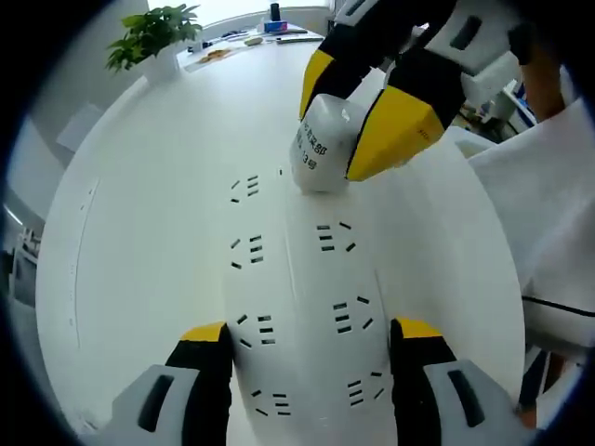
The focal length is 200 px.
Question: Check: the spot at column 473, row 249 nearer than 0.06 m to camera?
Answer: Nope

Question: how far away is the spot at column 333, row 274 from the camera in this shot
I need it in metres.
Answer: 0.106 m

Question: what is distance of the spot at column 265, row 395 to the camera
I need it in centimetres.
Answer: 7.7 cm

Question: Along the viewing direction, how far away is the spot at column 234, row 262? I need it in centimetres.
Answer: 11.2 cm

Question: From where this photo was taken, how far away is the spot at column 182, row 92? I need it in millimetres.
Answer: 279 mm

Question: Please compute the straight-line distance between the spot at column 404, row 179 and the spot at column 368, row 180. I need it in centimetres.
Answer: 3.8 cm

